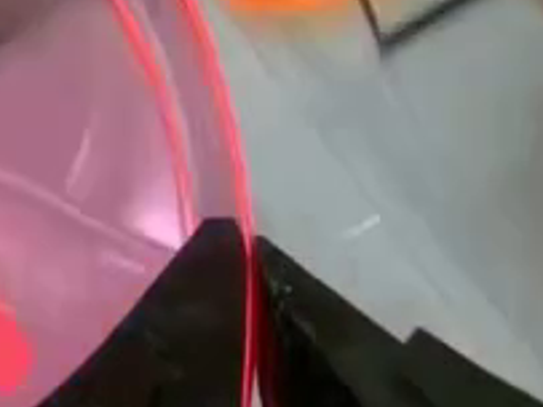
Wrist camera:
Is the spot at <525, 325> further away from the camera than the spot at <421, 20>? Write 1 for yes and 0 for no.

0

Tell me how far it is between the spot at <525, 325> and the spot at <239, 103>. Answer in m.

About 0.198 meters.

Report the depth value at the spot at <343, 129>. Answer in m.

About 0.434 meters.

Depth-wise, the spot at <41, 231> or the spot at <391, 274>: which comes first?

The spot at <41, 231>.

